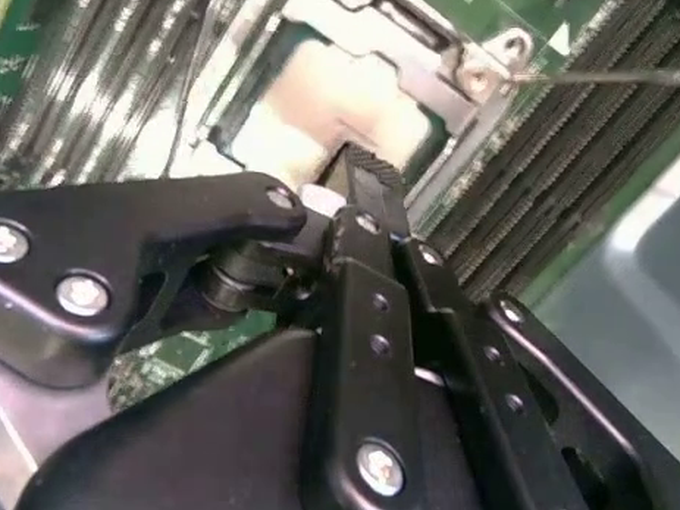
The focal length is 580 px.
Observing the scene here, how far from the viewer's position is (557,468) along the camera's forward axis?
3.22 inches

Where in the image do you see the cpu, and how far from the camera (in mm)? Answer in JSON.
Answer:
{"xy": [338, 103], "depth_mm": 155}

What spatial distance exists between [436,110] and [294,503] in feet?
0.389

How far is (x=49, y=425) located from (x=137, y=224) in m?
0.032

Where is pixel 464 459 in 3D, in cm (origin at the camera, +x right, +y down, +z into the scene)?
(1.8, 2.9, 8.5)

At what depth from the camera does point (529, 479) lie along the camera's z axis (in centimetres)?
7.6

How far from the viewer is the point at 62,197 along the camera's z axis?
0.272ft

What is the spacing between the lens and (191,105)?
157mm

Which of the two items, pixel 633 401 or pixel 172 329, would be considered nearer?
pixel 172 329

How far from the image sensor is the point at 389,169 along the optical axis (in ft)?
0.530

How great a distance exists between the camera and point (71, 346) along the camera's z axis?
0.219ft

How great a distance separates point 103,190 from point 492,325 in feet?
0.239

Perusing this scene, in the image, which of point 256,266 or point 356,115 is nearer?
point 256,266

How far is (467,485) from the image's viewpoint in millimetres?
81

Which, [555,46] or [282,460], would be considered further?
[555,46]

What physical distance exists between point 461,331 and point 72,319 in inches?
2.51

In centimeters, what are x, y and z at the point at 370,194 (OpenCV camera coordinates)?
(0.8, -1.5, 14.7)

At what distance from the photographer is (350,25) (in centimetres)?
14.6
